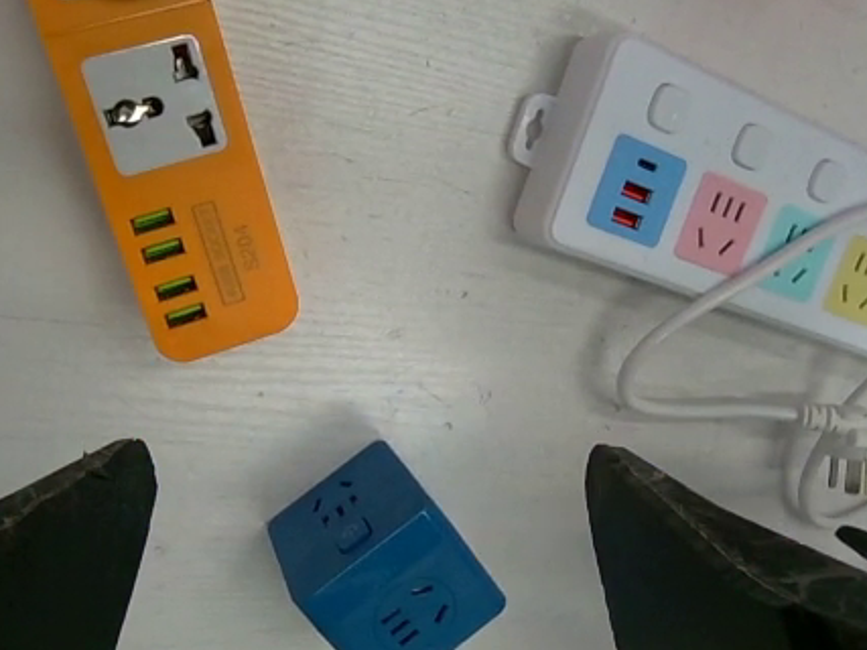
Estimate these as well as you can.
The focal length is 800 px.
To stop the blue plug at (x=384, y=577) from being pushed sideways into the power strip at (x=141, y=61), which side of the blue plug at (x=384, y=577) should a stopper go on, left or right, as the camera sees it?
=> Left.
With a horizontal ruler's zero at the left edge of the photo, which has the smaller reading, the blue plug at (x=384, y=577) or the power strip at (x=141, y=61)?
=> The power strip.
